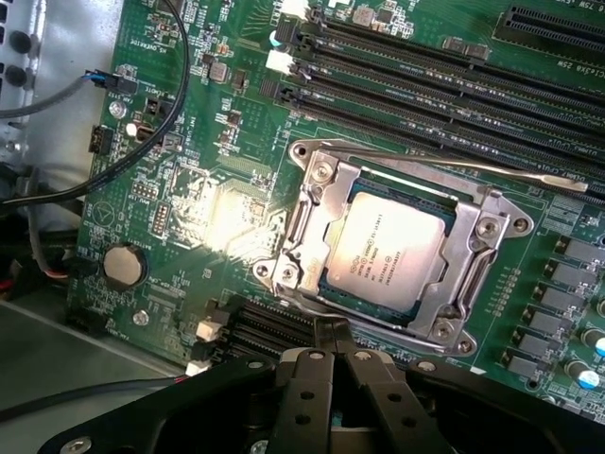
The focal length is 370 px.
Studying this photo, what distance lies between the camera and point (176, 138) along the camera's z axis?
0.551ft

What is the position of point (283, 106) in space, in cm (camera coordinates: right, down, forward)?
(-0.8, -5.3, 15.7)

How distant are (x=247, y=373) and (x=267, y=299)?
0.075 m

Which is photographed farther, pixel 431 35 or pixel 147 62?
pixel 147 62

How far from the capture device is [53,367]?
0.164 metres

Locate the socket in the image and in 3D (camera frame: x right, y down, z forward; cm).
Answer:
(404, 254), at (4.1, 0.9, 15.0)

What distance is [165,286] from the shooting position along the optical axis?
0.182m

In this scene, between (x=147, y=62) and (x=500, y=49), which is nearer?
(x=500, y=49)

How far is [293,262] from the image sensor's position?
162mm

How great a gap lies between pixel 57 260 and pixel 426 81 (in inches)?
6.96

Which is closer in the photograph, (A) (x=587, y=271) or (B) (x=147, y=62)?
(A) (x=587, y=271)

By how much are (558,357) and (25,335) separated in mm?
239

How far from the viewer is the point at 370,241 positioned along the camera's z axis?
0.152 metres

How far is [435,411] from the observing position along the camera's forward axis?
9.8 cm

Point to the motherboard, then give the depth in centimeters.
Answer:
(208, 202), 17.0 centimeters

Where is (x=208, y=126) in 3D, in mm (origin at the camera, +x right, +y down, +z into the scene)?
(-41, -47, 164)

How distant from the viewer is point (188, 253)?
17.6 cm

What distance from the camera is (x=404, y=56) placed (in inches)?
5.65

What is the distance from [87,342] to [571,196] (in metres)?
0.226
